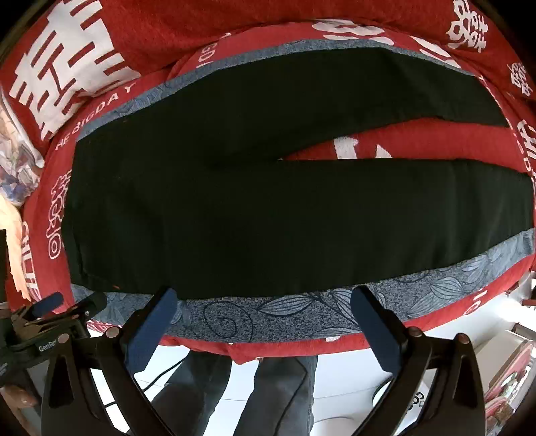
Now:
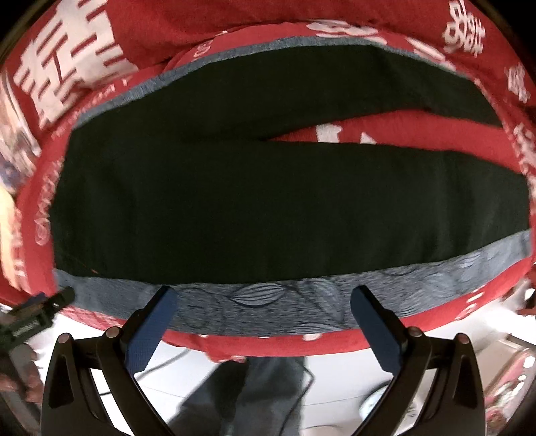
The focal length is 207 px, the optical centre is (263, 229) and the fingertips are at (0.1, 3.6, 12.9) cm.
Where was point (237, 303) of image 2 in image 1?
[265, 314]
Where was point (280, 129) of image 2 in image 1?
[300, 146]
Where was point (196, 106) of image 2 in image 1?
[211, 117]
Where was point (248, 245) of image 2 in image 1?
[276, 260]
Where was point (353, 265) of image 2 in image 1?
[372, 275]
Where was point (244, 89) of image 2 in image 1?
[258, 99]
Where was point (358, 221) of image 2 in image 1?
[377, 234]
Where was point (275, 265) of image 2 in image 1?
[301, 279]
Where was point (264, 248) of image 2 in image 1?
[291, 262]
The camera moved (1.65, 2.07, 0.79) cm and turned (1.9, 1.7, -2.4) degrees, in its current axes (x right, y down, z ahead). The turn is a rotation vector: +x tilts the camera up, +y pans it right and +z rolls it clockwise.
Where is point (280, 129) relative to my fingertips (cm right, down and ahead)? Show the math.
In image 1: (300, 146)
Lens distortion: too large to triangulate
Estimated depth ≈ 17.7 cm
Right of the camera ≈ 1.5 cm
Down from the camera ≈ -9.3 cm
From the fingertips = (right, down, depth) - fingertips = (1.5, -9.3, 17.7) - (0.1, 3.6, 12.9) = (1.4, -12.9, 4.8) cm
Would the fingertips close on that exact spot? no
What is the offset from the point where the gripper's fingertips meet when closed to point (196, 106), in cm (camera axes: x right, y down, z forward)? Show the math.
In image 1: (211, 117)
Lens distortion: too large to triangulate
Estimated depth ≈ 19.9 cm
Right of the camera ≈ -7.7 cm
Down from the camera ≈ -14.1 cm
From the fingertips = (right, down, depth) - fingertips = (-7.7, -14.1, 19.9) - (0.1, 3.6, 12.9) = (-7.8, -17.7, 7.0) cm
Would the fingertips close on that exact spot? no
